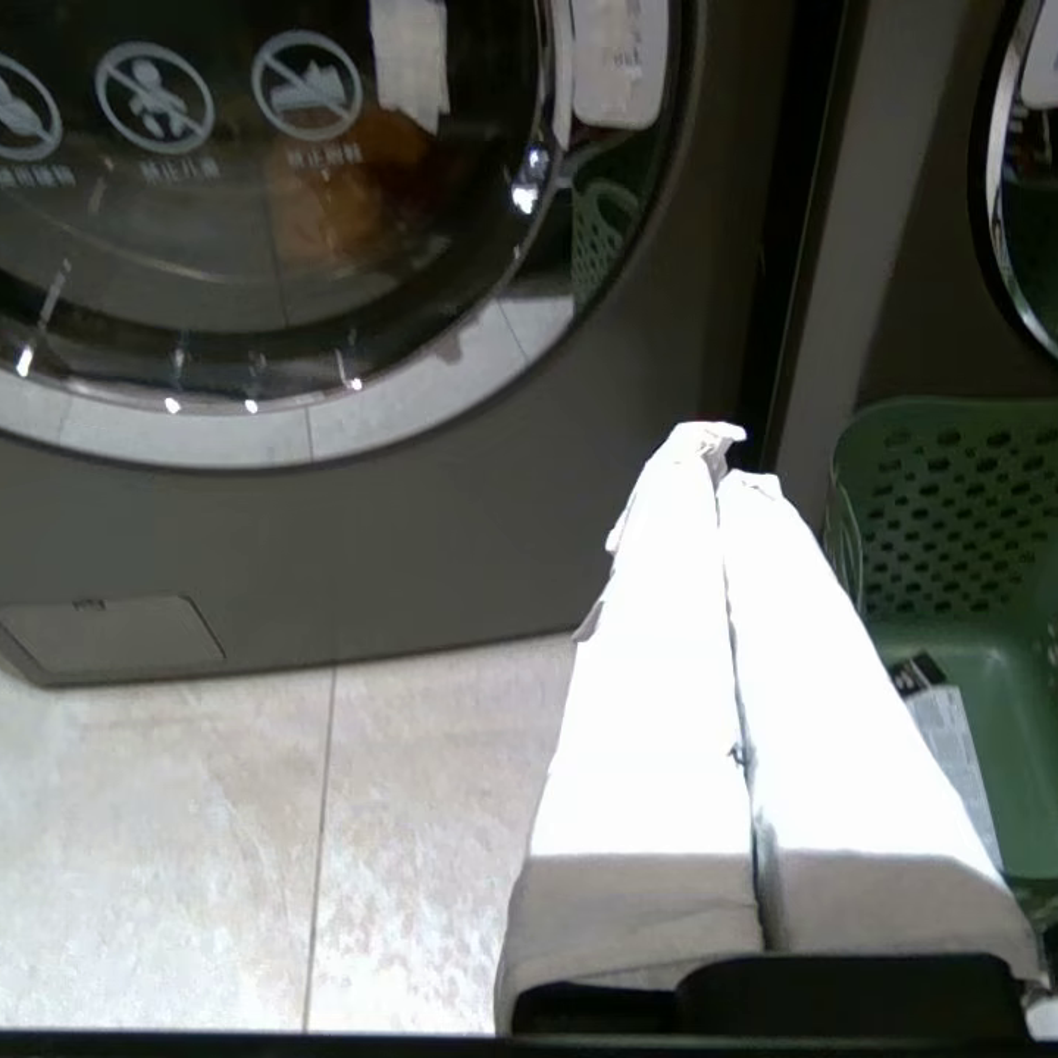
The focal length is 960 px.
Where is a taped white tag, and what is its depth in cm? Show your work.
Position in the image: (620, 41)
Edge pixels: (573, 64), (666, 64)
Apparent size = 666 - 573 = 93 px
Actual size ≈ 5.0 cm
Depth = focal length × actual size / apparent size = 960 × 5.0 / 93 = 51.6 cm
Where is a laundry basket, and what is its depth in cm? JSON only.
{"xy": [1052, 526], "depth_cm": 82.9}
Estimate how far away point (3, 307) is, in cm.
58.3
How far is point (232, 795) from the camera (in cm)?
84.6
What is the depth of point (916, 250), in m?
0.619
